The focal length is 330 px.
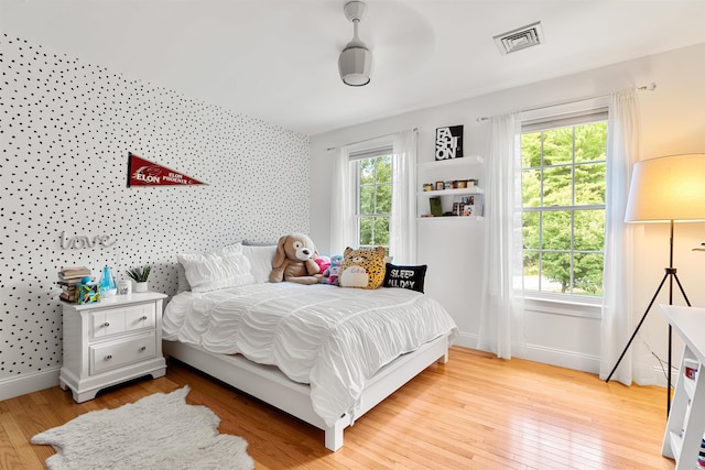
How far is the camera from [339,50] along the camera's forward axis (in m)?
2.42

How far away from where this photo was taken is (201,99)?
10.9 ft

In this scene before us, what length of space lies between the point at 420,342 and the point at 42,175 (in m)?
2.97

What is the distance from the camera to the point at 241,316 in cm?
226

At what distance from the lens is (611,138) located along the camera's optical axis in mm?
2588

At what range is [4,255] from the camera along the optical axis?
7.39 ft

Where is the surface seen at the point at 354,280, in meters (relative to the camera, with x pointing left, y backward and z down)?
(-0.01, -2.94, 0.40)

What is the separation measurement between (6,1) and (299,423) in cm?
302

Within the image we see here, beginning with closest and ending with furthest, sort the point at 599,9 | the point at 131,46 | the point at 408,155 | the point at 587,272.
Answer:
the point at 599,9
the point at 131,46
the point at 587,272
the point at 408,155

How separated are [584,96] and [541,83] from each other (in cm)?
37

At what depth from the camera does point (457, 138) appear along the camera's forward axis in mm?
3344

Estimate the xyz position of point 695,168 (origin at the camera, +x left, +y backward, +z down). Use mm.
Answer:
(-2083, -2020, -401)

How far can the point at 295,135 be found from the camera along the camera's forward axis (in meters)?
4.43

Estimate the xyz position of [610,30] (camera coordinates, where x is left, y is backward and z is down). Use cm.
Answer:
(-170, -219, -135)

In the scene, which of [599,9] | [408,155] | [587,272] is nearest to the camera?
[599,9]

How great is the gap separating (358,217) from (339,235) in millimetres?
328

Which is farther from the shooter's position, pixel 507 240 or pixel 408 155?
pixel 408 155

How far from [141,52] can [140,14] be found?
1.62 ft

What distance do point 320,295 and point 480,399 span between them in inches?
52.7

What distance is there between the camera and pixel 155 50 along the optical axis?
2436 millimetres

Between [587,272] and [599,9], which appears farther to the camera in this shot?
[587,272]

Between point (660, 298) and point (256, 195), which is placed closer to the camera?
point (660, 298)

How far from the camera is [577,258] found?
2924mm
